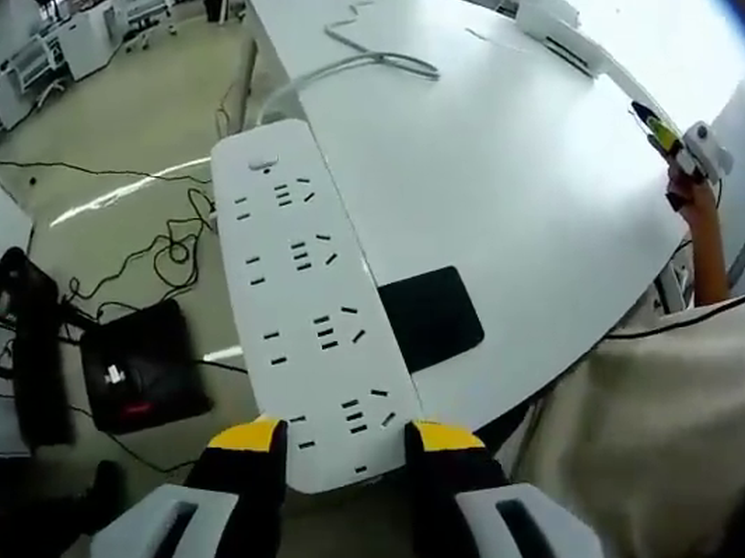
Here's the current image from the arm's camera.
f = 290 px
Hey, how wide's the white power strip at [326, 368]?
Just about 7.1 cm.
how far away is the white power strip at [326, 368] from the camera in this shot
Somewhere near 13.1 cm.
